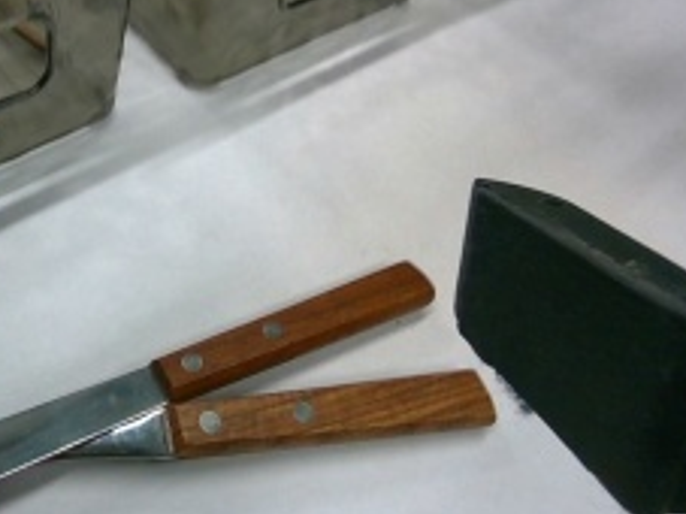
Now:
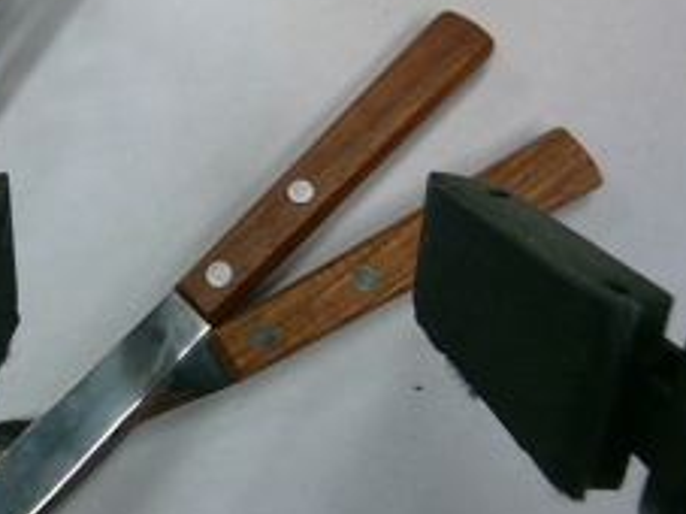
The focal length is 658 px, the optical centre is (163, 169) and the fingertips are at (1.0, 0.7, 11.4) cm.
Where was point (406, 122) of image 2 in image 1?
[362, 317]
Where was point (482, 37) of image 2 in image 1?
[428, 285]
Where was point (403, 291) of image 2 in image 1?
[330, 435]
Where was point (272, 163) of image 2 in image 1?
[253, 312]
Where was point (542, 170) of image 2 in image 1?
[452, 390]
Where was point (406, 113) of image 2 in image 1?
[364, 310]
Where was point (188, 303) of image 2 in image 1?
[157, 376]
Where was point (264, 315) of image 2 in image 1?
[215, 407]
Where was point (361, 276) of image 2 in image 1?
[300, 409]
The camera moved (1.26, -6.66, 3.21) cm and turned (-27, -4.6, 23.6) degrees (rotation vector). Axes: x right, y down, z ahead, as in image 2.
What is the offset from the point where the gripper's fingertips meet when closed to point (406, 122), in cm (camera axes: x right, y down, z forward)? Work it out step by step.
Same point in image 1: (362, 317)
Lens distortion: small
With the camera's turn undone = (362, 317) rotated by (27, 4.6, -23.6) degrees = (409, -102)
Parallax in y = -102 - 122 = -224 px
Pixels from centre = -102 - 169 = -271 px
Depth = (focal length * move down - pixels from centre * move ahead) / parallax = (658 * (-6.66) - (-271) * 3.21) / (-224) = (-4382.28 - (-869.91)) / (-224) = -3512.37 / (-224) = 15.7 cm
Right of the camera = (x - centre x) * depth / focal length = (406 - 163) * 15.7 / 658 = 5.8 cm
Down from the camera = (y - centre y) * depth / focal length = (122 - 169) * 15.7 / 658 = -1.1 cm
Offset = (right, down, depth) - fingertips = (5.8, -1.1, 15.7) - (1.0, 0.7, 11.4) = (4.8, -1.8, 4.3) cm
Between the fingers? no
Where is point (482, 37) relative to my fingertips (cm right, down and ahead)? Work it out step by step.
Same point in image 1: (428, 285)
Lens distortion: small
With the camera's turn undone = (428, 285) rotated by (27, 4.6, -23.6) degrees = (472, -170)
Parallax in y = -170 - 37 = -207 px
Pixels from centre = -170 - 169 = -339 px
Depth = (focal length * move down - pixels from centre * move ahead) / parallax = (658 * (-6.66) - (-339) * 3.21) / (-207) = (-4382.28 - (-1088.19)) / (-207) = -3294.09 / (-207) = 15.9 cm
Right of the camera = (x - centre x) * depth / focal length = (482 - 163) * 15.9 / 658 = 7.7 cm
Down from the camera = (y - centre y) * depth / focal length = (37 - 169) * 15.9 / 658 = -3.2 cm
Offset = (right, down, depth) - fingertips = (7.7, -3.2, 15.9) - (1.0, 0.7, 11.4) = (6.7, -3.9, 4.5) cm
Between the fingers? no
